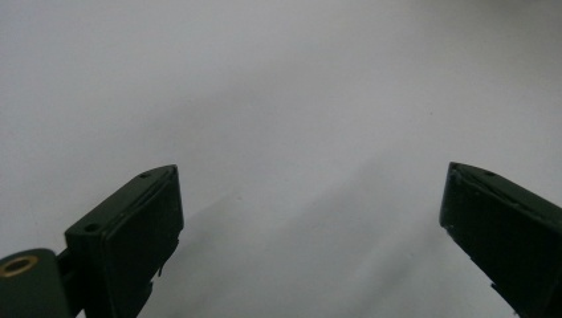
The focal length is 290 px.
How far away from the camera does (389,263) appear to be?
0.112 meters

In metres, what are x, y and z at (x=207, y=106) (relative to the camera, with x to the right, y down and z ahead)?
(-0.037, -0.026, 0.145)

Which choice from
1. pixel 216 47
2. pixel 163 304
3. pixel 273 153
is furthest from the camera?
pixel 216 47

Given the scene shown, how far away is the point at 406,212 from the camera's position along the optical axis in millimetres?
123

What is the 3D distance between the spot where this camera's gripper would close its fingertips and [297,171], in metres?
0.016

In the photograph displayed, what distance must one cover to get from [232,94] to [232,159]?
3.9 cm

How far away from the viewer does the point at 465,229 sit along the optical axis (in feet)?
0.264

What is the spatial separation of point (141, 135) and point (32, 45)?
0.301ft

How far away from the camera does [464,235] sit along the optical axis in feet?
0.265

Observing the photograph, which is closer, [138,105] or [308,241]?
[308,241]

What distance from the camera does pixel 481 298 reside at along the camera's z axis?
108mm

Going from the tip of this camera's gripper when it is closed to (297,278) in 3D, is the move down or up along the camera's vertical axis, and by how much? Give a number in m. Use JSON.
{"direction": "down", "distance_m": 0.037}

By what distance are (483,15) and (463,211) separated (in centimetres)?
18.4

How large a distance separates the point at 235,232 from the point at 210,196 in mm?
19

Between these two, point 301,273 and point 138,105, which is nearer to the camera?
point 301,273

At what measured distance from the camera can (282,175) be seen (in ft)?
0.421

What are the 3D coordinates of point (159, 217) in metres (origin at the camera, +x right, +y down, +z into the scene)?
(-0.032, 0.015, 0.076)

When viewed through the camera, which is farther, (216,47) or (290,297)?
(216,47)

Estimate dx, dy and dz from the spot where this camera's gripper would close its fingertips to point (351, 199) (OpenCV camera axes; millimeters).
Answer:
(21, 10, 11)

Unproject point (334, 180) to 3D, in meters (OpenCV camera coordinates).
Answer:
(0.024, 0.010, 0.128)

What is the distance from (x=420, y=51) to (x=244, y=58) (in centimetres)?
10.7

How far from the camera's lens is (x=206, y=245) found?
0.112 metres

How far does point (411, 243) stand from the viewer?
0.382 ft

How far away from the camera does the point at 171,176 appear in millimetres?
82

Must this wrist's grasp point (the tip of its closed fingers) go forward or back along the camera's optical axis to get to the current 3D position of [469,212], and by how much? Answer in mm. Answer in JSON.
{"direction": "back", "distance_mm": 35}

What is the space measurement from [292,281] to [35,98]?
0.151m

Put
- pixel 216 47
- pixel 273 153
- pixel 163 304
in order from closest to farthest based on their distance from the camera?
1. pixel 163 304
2. pixel 273 153
3. pixel 216 47
